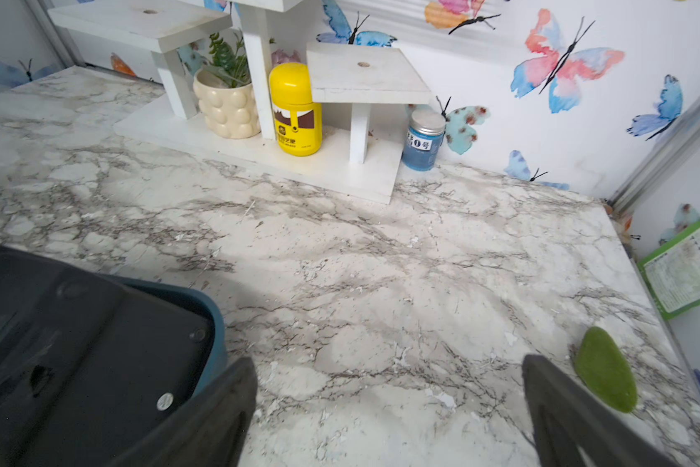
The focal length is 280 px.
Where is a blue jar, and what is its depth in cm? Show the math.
Pixel: (427, 122)
Edges: (407, 135), (441, 142)
Span in pixels = √((441 - 407)² + (142 - 135)²) = 35 px
Actual span ≈ 5.9 cm
Depth = focal length × actual span / span in pixels = 280 × 5.9 / 35 = 47.2 cm
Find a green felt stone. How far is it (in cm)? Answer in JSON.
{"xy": [601, 365], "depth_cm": 29.9}
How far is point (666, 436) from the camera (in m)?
0.286
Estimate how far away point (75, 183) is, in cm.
38.3
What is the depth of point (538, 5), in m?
0.404
